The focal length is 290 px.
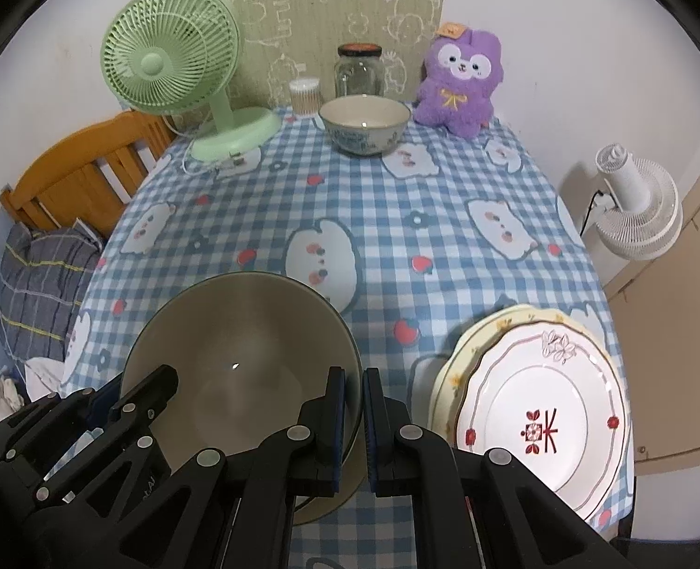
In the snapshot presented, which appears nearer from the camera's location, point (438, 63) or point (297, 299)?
point (297, 299)

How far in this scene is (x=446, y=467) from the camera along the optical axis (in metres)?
0.059

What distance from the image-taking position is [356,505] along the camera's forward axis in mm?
175

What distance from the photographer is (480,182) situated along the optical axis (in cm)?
36.3

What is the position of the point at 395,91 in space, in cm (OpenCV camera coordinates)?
(8.9, -38.8, 47.6)

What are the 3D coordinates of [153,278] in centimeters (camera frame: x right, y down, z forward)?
(-23.8, -1.2, 29.0)

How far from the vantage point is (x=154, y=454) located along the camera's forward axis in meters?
0.073

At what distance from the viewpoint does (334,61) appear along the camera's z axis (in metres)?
0.422

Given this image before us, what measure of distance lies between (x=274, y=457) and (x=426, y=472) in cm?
4.0

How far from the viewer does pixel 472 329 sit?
0.698ft

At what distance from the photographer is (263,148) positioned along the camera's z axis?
0.414 metres

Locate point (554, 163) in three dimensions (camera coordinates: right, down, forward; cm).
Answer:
(53.6, -33.3, 56.9)

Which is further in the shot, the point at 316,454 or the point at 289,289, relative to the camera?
the point at 289,289

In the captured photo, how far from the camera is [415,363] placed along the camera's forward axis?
0.236 m

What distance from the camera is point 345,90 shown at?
0.397 meters

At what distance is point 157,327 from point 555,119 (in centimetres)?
79.0

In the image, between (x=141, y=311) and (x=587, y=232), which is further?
(x=587, y=232)

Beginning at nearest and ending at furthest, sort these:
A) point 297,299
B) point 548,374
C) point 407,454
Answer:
point 407,454 → point 297,299 → point 548,374

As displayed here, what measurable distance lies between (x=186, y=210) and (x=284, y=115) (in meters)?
0.277

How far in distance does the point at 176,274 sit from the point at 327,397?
281mm

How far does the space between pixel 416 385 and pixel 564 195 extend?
0.811 meters

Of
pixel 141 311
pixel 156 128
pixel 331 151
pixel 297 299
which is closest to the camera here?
pixel 297 299

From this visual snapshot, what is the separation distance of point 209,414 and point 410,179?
34.8 centimetres
